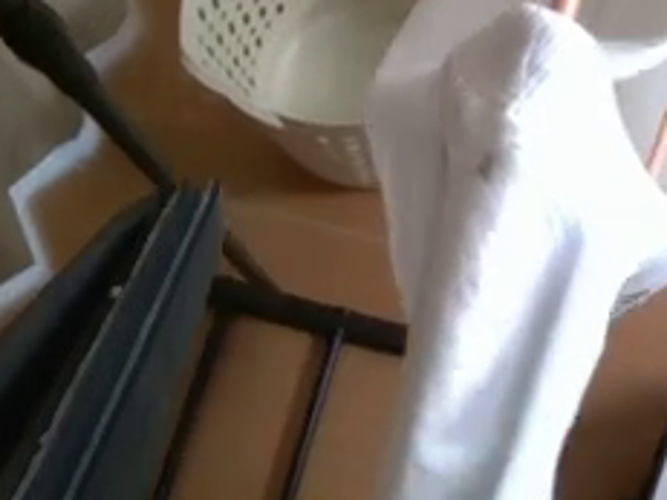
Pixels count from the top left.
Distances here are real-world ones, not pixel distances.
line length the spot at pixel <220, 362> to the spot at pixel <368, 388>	0.2 m
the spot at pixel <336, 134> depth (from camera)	1.1 m
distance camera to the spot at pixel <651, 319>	1.3 m
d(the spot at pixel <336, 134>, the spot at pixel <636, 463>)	0.6 m
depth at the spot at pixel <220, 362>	1.4 m
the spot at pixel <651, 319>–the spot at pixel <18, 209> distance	0.9 m
